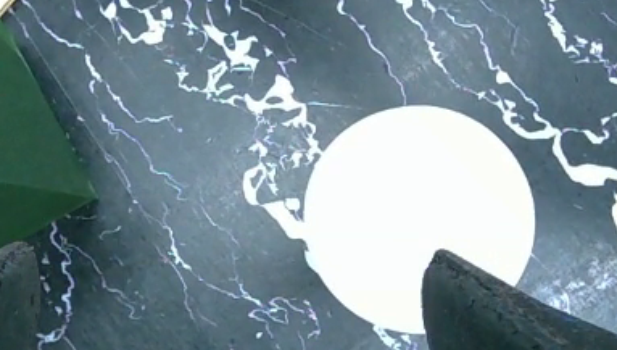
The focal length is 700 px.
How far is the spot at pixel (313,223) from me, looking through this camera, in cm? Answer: about 28 cm
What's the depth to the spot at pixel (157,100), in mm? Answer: about 396 mm
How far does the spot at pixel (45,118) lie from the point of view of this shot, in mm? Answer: about 333 mm
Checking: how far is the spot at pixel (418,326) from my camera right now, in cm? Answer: about 27 cm
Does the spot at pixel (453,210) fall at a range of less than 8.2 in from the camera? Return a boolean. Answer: false
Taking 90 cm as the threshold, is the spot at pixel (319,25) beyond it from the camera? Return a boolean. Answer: false
